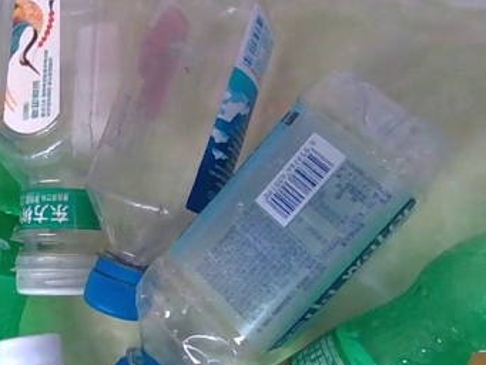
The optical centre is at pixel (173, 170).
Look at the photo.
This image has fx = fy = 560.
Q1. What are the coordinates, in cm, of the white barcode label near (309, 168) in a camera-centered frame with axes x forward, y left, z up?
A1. (19.6, -4.8, 0.1)

